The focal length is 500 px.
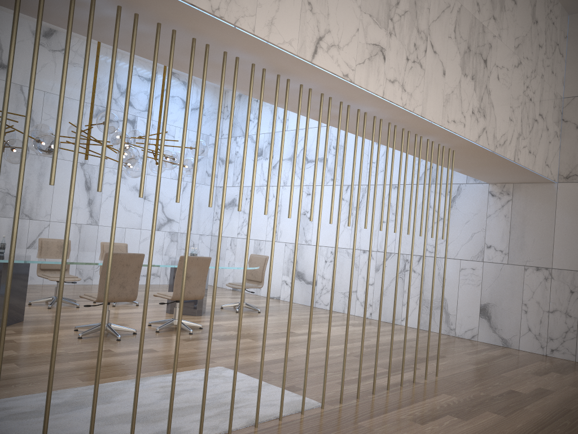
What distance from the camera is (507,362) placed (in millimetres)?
6451

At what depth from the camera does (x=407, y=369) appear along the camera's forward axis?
5577 millimetres

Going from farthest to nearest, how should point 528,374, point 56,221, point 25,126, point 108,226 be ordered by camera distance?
point 108,226, point 56,221, point 528,374, point 25,126

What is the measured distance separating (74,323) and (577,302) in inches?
267

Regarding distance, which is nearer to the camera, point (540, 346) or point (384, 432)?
point (384, 432)

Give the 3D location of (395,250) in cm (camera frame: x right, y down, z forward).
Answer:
(192, 60, 904)

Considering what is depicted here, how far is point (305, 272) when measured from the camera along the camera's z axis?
34.3ft

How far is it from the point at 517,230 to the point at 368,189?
432 centimetres

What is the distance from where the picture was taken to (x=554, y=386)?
539 cm

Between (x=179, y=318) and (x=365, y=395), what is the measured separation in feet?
7.27

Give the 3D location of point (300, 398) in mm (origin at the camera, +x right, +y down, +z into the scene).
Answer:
(91, 1501, 4154)

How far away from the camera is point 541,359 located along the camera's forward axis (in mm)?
6851

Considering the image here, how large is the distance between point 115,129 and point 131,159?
18.3 inches

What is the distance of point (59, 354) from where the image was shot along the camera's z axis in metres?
4.87

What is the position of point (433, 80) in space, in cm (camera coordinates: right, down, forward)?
(131, -124, 454)

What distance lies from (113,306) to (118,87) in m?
5.15

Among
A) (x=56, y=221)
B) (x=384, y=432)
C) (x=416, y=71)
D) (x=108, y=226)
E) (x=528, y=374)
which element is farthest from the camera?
(x=108, y=226)

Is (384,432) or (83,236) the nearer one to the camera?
(384,432)

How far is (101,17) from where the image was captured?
115 inches

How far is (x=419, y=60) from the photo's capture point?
4349 mm

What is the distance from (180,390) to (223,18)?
2.85 meters

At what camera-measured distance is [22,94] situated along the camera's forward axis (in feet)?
31.0

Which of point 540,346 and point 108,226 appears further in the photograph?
point 108,226
